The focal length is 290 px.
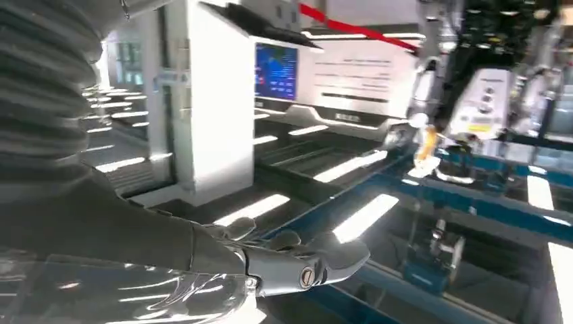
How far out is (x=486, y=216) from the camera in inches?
146.60

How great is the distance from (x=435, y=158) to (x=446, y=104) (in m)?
0.368

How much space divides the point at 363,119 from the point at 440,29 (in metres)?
6.312

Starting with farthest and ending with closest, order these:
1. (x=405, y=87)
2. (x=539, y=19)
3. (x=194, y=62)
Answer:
1. (x=405, y=87)
2. (x=194, y=62)
3. (x=539, y=19)

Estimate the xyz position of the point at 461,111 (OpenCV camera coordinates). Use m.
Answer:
(0.936, -0.283, 1.558)

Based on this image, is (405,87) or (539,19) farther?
(405,87)

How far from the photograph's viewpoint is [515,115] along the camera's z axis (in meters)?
1.631

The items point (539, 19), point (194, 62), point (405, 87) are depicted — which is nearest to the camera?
point (539, 19)

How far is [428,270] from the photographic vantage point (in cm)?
188.4

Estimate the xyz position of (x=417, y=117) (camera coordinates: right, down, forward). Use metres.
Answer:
(0.741, -0.265, 1.654)

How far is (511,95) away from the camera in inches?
62.28

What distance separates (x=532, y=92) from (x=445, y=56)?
0.505 metres

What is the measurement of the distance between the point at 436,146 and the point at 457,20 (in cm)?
69.7

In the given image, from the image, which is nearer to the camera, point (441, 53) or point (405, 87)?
point (441, 53)

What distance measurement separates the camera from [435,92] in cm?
164.1

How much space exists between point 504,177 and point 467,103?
276.7 cm

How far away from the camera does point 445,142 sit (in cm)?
175.5

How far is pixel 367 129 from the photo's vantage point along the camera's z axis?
7.717 meters

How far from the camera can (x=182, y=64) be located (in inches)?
122.47

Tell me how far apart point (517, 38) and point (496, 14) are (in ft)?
0.557

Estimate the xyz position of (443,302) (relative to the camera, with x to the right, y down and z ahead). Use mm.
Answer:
(1057, 935, 1951)

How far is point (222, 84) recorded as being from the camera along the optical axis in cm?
342.9

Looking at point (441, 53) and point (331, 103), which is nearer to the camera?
point (441, 53)
